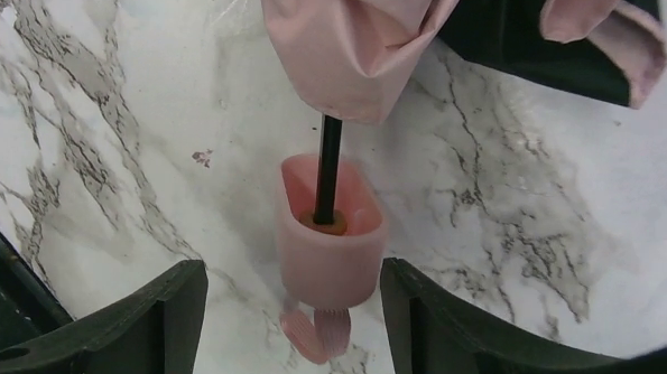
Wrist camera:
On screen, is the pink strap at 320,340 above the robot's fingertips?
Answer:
no
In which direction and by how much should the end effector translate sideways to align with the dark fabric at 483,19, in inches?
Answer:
right 2.0
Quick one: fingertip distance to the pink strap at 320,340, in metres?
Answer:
0.029
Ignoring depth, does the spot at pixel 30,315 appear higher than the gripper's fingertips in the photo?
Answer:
no
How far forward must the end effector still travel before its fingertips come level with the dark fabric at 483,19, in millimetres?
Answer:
31
